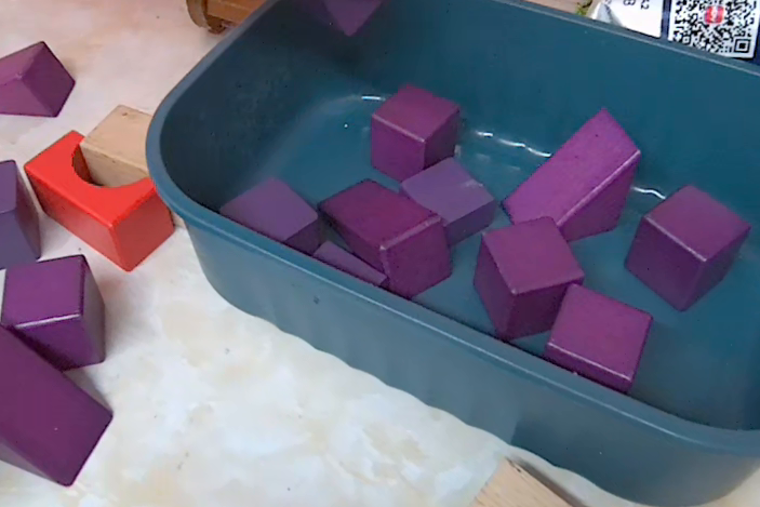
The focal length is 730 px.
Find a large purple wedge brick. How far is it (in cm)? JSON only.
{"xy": [577, 190], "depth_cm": 29.8}
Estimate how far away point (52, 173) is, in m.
0.31
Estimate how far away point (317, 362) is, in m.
0.28
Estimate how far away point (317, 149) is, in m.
0.35
